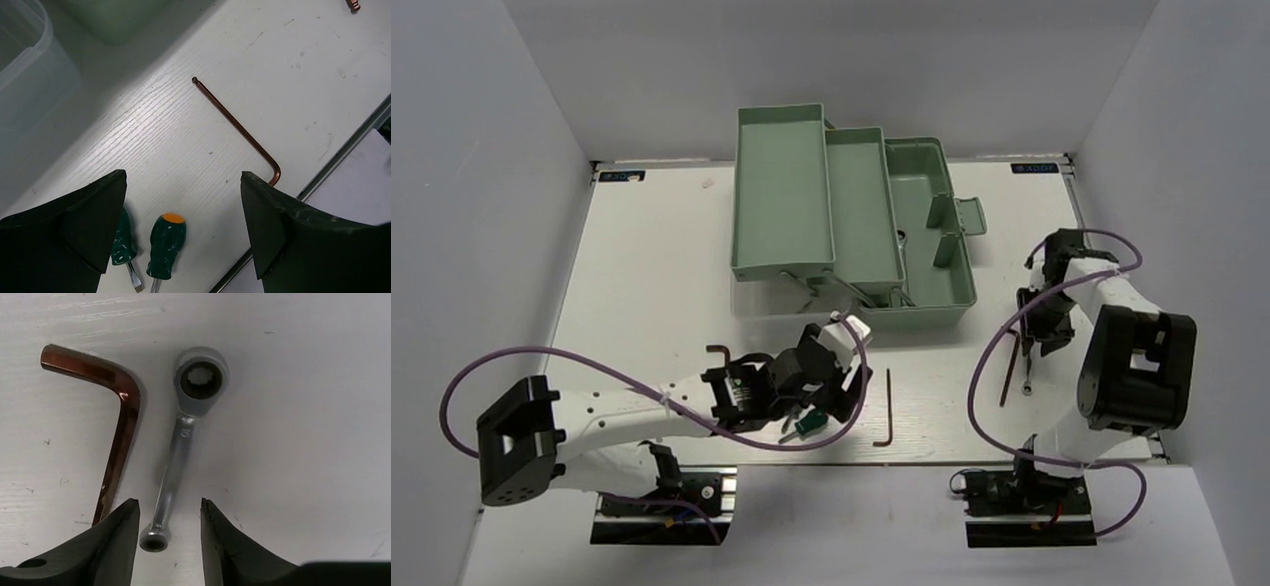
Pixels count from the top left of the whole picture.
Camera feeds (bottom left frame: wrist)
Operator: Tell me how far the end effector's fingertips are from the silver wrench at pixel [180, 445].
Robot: The gap from the gripper tips to the silver wrench at pixel [180, 445] is around 0.030 metres.
